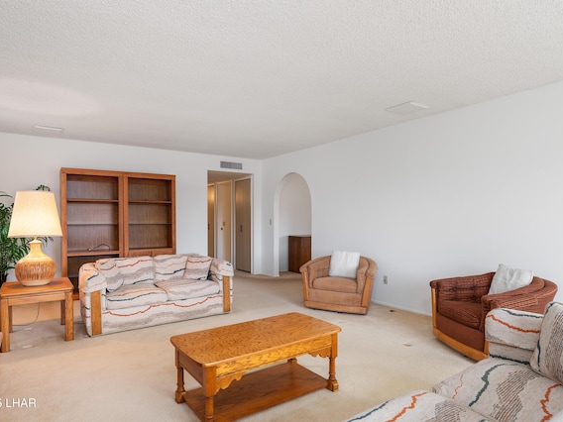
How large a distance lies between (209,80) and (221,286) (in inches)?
99.8

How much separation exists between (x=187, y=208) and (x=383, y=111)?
402 centimetres

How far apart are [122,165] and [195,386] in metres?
4.50

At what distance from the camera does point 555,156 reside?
137 inches

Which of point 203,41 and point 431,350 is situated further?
point 431,350

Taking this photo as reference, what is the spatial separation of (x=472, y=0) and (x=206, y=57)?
5.91 feet

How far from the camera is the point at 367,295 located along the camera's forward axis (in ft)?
15.0

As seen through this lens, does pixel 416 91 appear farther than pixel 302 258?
No

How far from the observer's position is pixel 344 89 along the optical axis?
354 centimetres

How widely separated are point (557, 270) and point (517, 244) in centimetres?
41

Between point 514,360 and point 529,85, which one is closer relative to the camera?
point 514,360

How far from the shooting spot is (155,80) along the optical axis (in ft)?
10.7

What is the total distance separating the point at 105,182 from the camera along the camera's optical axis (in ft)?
19.7

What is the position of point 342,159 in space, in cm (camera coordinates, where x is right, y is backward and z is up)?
(95, -576, 80)

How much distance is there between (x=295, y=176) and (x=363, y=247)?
2.97m

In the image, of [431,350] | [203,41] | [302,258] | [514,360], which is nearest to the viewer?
[514,360]

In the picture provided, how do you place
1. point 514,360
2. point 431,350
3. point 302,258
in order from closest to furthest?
point 514,360
point 431,350
point 302,258

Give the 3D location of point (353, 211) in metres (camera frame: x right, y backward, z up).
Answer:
(1.09, -5.58, -0.01)

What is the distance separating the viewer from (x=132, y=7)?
2126mm

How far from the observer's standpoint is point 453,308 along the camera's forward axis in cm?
336

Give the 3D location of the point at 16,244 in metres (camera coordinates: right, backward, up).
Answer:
(-3.56, -4.99, -0.45)

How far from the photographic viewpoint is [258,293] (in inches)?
233

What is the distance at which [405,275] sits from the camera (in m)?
4.84
